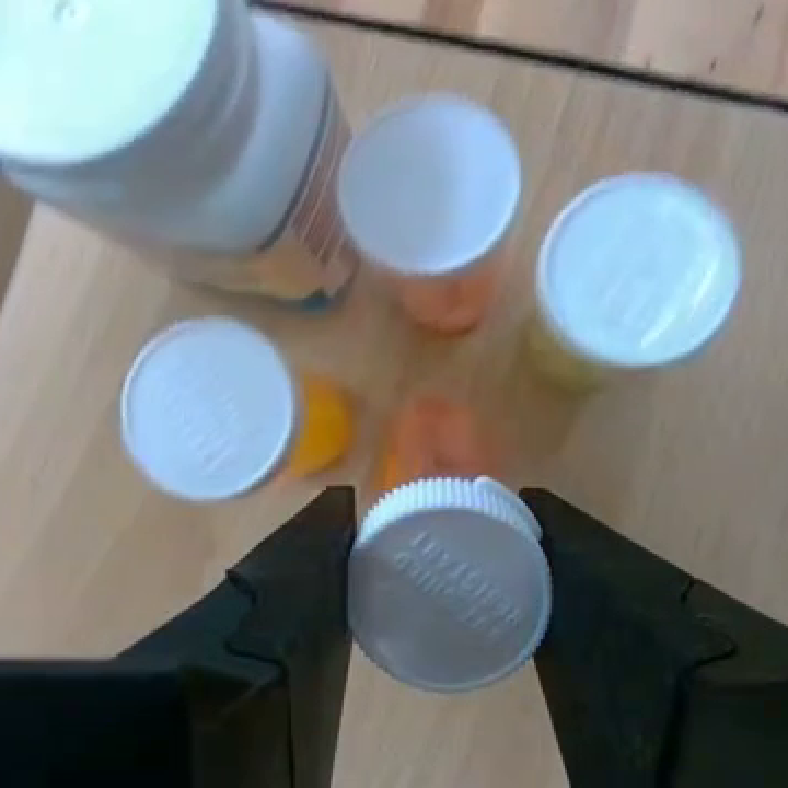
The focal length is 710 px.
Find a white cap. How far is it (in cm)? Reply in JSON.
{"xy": [449, 565], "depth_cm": 8.4}
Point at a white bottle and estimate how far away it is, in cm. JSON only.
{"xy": [147, 108], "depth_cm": 8.7}
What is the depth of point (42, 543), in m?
0.171
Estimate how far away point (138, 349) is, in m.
0.166
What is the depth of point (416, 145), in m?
0.097
